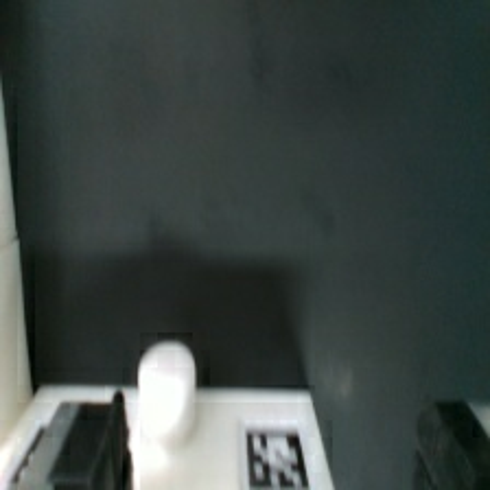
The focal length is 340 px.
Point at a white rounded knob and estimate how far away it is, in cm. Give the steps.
Location: (167, 370)
Endpoints: (138, 393), (193, 393)
Size in pixels = 193 - 138 = 55 px
Real size: about 1.8 cm
Distance = focal length * real size / size in pixels = 340 * 1.8 / 55 = 11.1 cm
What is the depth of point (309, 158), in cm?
13.2
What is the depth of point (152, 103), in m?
0.13
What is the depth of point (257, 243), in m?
0.14
